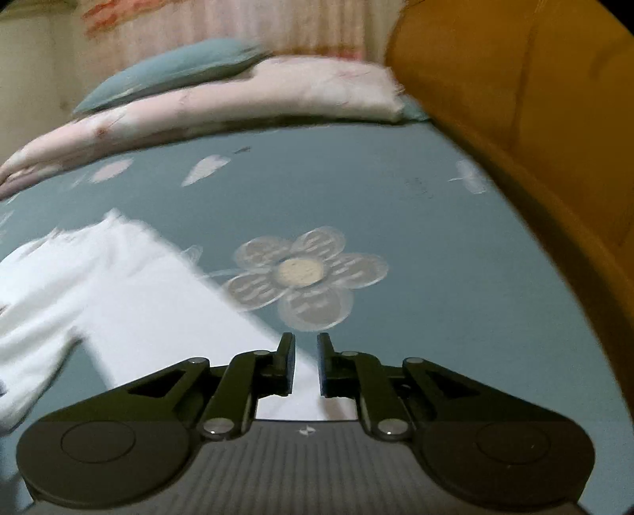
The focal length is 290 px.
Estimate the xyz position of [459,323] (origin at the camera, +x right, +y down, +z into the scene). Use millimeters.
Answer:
(121, 40, 212)

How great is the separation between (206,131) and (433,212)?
699 mm

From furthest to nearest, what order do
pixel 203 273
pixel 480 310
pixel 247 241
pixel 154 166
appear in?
pixel 154 166
pixel 247 241
pixel 203 273
pixel 480 310

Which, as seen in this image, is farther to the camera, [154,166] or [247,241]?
[154,166]

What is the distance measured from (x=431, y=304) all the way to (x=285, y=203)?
0.234 m

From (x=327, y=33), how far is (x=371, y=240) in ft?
7.034

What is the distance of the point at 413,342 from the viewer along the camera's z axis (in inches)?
8.08

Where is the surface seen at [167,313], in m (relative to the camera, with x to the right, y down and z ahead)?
(-0.128, 0.037, 0.246)

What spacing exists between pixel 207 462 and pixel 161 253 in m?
0.319

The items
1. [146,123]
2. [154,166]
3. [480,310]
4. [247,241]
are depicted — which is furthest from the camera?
[146,123]

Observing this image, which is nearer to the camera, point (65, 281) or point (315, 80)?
point (65, 281)

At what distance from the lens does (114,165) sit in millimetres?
677

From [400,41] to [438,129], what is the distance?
0.636 meters

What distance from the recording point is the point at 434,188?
38.0 centimetres

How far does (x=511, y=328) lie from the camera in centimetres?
19.9

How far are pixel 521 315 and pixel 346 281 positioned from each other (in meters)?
0.164

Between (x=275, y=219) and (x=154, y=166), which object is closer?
(x=275, y=219)

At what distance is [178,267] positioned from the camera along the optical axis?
0.296m

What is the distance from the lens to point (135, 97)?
71.2 centimetres

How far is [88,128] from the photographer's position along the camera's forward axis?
701 mm

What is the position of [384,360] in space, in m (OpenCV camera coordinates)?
(0.054, 0.062, 0.197)

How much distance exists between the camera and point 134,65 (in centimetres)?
70.6

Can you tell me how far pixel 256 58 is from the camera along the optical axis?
2.325ft
